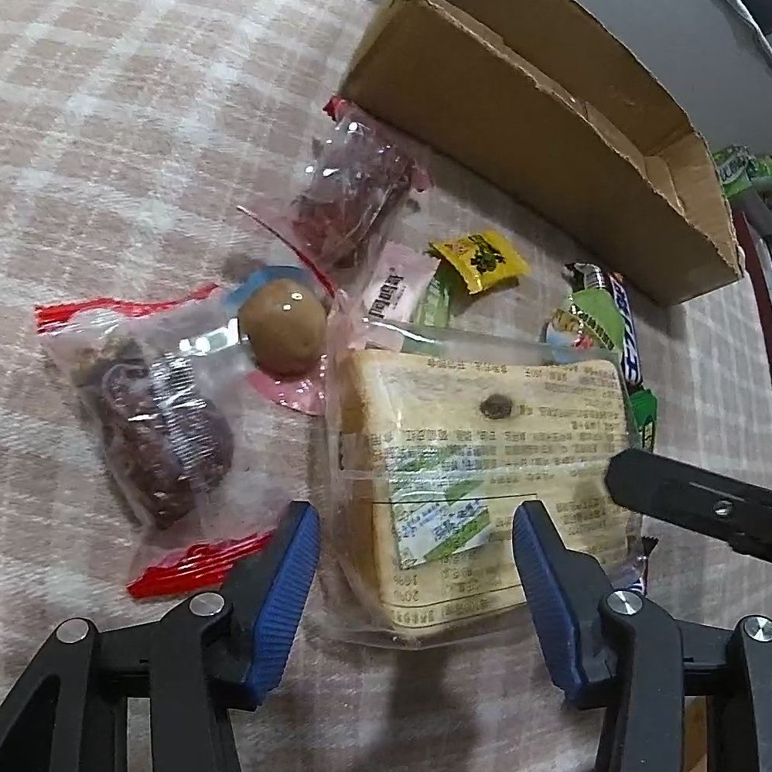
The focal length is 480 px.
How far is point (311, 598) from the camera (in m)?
0.132
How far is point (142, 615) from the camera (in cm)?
10.3
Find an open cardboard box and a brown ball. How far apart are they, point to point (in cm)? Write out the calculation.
Open cardboard box: at (505, 107), depth ~ 16.8 cm
Brown ball: at (282, 327), depth ~ 13.5 cm
Difference across the image ~ 12.3 cm
Depth difference = 16.8 - 13.5 = 3.3 cm
Distance = sqrt(difference across the image**2 + depth difference**2) = sqrt(12.3**2 + 3.3**2) = 12.7 cm
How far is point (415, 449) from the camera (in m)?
0.119
